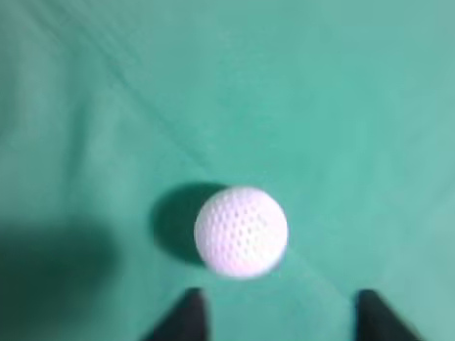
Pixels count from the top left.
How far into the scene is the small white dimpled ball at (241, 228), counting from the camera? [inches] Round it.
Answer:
7 inches
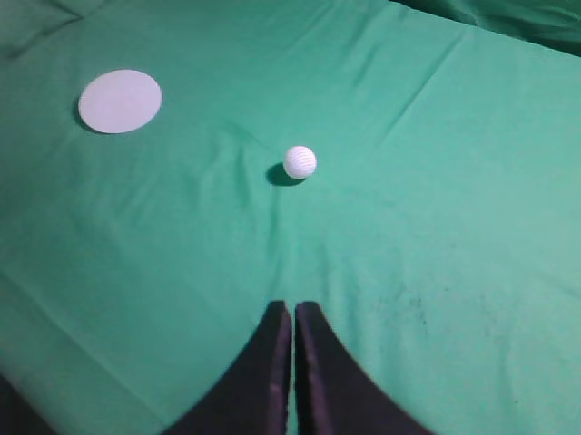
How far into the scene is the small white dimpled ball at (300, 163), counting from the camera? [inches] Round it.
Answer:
21 inches
